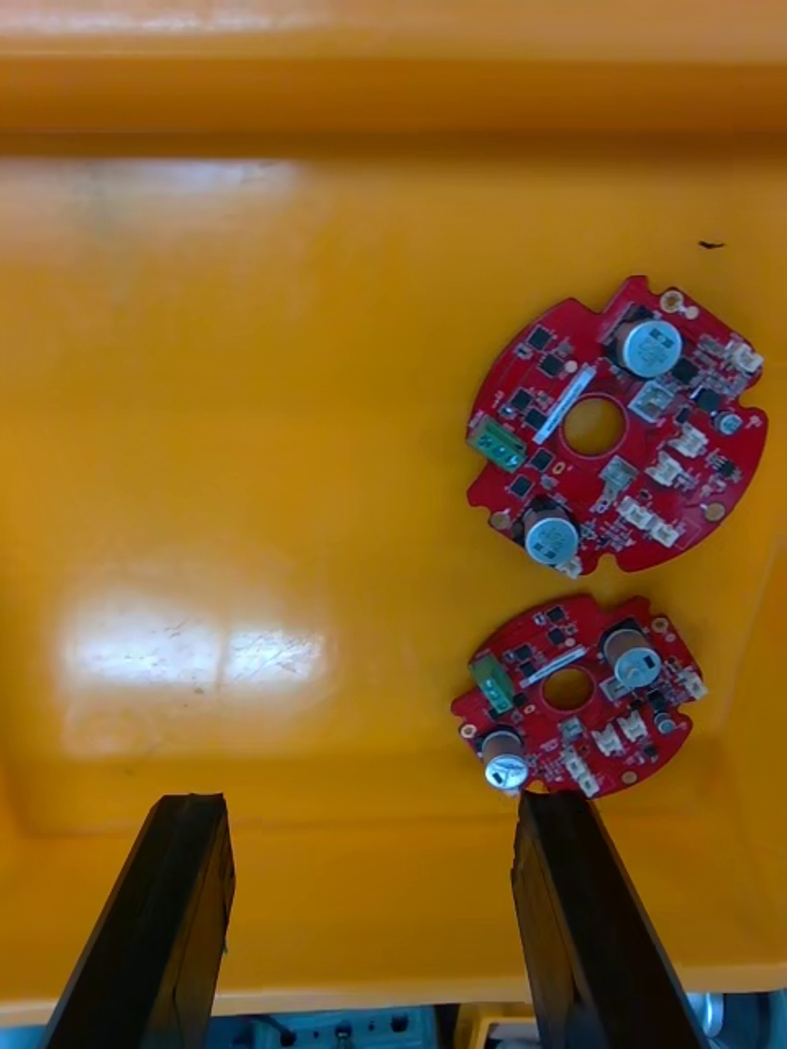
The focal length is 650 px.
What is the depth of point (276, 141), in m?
0.172
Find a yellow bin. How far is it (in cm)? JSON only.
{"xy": [246, 330], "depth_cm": 19.3}
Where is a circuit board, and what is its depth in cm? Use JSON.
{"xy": [681, 453], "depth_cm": 19.7}
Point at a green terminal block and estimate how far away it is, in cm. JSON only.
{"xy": [491, 438], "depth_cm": 19.2}
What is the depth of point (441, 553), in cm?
22.8
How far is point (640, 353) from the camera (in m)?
0.178
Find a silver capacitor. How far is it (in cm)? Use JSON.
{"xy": [630, 658], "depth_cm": 22.4}
